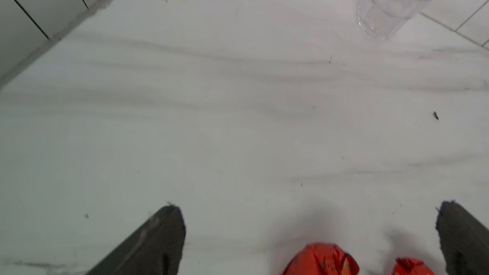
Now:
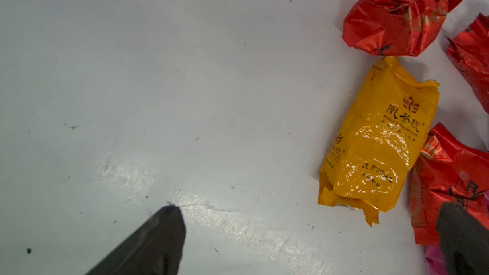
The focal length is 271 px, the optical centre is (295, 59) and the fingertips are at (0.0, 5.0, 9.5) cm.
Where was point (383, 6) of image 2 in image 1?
out of view
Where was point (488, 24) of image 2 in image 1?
[407, 268]
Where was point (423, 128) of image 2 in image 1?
out of view
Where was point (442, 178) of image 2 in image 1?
out of view
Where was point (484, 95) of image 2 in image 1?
out of view
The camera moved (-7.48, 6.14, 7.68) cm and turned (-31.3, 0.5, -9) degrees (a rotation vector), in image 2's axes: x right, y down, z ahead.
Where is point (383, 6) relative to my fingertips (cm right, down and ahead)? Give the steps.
Match in image 1: out of view, so can't triangulate
Depth by eye ≈ 17.7 cm
Right of the camera ≈ 5.8 cm
Down from the camera ≈ -3.2 cm
From the fingertips = (right, down, depth) - fingertips = (5.8, -3.2, 17.7) - (0.0, 5.0, 9.5) = (5.8, -8.2, 8.2) cm
Between the fingers? no
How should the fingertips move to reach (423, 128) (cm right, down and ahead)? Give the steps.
Match in image 1: out of view, so can't triangulate
Depth by eye ≈ 19.2 cm
Right of the camera ≈ 9.1 cm
Down from the camera ≈ 4.6 cm
From the fingertips = (right, down, depth) - fingertips = (9.1, 4.6, 19.2) - (0.0, 5.0, 9.5) = (9.1, -0.4, 9.7) cm
Between the fingers? no
